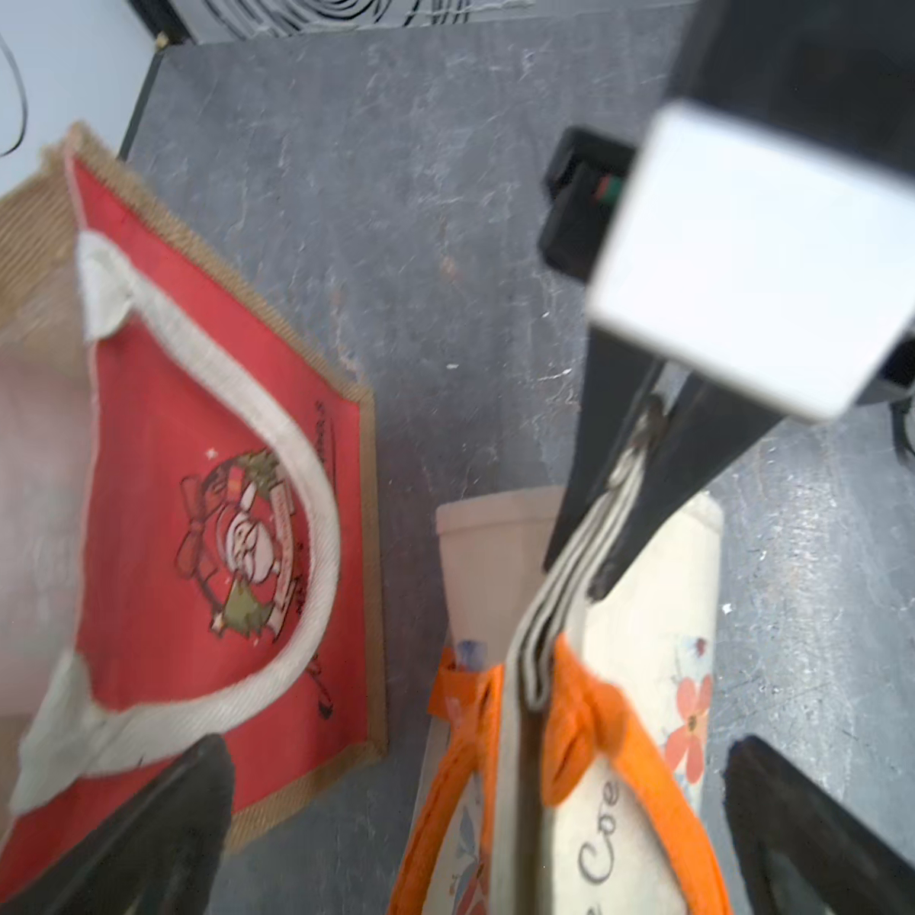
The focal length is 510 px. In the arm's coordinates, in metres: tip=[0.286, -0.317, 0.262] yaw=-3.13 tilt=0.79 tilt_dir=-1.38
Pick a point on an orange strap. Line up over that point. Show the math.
Orange strap: pixel (596, 726)
Where the gripper would land: (505, 724)
Gap right in the picture: about 0.022 m
Gap up in the picture: about 0.000 m
Picture right, in the arm's axes = (cos(yaw), sin(yaw)) = (cos(-3.13), sin(-3.13)) = (-1.000, -0.012)
Picture up, in the arm's axes = (-sin(yaw), cos(yaw)) = (0.012, -1.000)
Move = gap right * picture right + gap up * picture up = 0.022 * (-1.000, -0.012) + 0.000 * (0.012, -1.000) = (-0.022, 0.000) m
New position = tip + move = (0.286, -0.317) + (-0.022, 0.000) = (0.264, -0.317) m
Length of the move = sqrt((-0.022)^2 + 0.000^2) = 0.022 m
Lined up to begin with (within 0.02 m)? 0.022 >= 0.02, so no
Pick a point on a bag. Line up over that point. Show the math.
Bag: pixel (566, 776)
Where the gripper would land: (505, 724)
Gap right in the picture: about 0.015 m
Gap up in the picture: about -0.010 m
Picture right, in the arm's axes = (cos(yaw), sin(yaw)) = (cos(-3.13), sin(-3.13)) = (-1.000, -0.012)
Picture up, in the arm's axes = (-sin(yaw), cos(yaw)) = (0.012, -1.000)
Move = gap right * picture right + gap up * picture up = 0.015 * (-1.000, -0.012) + (-0.010) * (0.012, -1.000) = (-0.015, 0.010) m
New position = tip + move = (0.286, -0.317) + (-0.015, 0.010) = (0.271, -0.307) m
Length of the move = sqrt((-0.015)^2 + 0.010^2) = 0.018 m
Lined up to begin with (within 0.02 m)? 0.018 < 0.02, so yes
